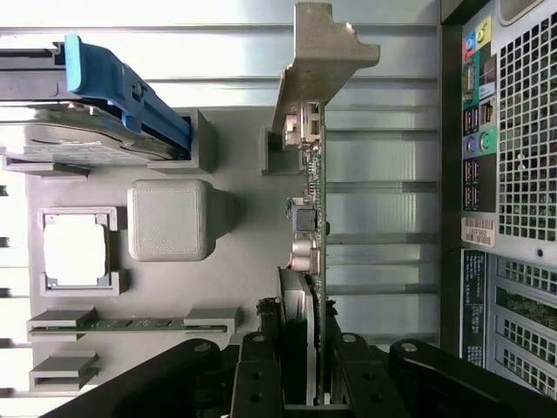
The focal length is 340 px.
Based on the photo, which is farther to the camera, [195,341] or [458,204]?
[458,204]

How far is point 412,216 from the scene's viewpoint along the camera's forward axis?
262 millimetres

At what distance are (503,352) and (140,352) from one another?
263 millimetres

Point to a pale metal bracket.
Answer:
[318, 62]

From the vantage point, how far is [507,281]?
0.751ft

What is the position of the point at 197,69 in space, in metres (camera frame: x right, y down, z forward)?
(-0.061, -0.110, 0.260)

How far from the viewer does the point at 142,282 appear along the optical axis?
0.853ft

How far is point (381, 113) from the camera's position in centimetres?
26.0

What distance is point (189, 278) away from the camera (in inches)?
10.27

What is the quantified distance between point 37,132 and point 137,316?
17.0cm

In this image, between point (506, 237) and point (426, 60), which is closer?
point (506, 237)

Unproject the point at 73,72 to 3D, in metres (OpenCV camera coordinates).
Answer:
(-0.059, -0.040, 0.097)

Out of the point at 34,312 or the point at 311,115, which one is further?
the point at 34,312

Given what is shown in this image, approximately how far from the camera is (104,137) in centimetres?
14.2

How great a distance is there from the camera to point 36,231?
0.847ft

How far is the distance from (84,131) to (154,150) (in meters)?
0.057

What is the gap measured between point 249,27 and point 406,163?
15.8 centimetres

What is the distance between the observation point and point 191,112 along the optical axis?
218 millimetres

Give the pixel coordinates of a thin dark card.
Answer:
[311,205]
